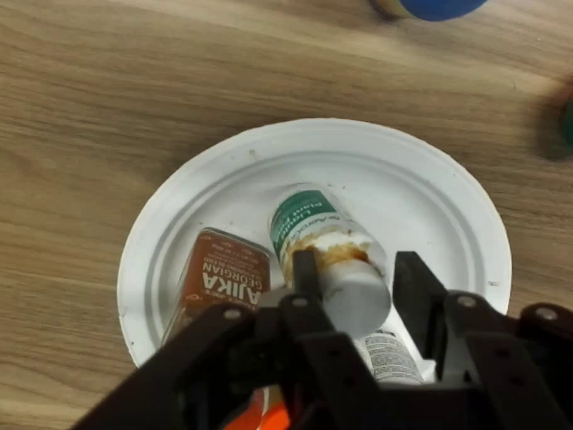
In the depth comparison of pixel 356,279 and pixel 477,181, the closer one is pixel 356,279.
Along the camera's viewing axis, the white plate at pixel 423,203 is 25 cm out.
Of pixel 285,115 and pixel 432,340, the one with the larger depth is pixel 285,115.
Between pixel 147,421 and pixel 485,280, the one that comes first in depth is pixel 147,421.
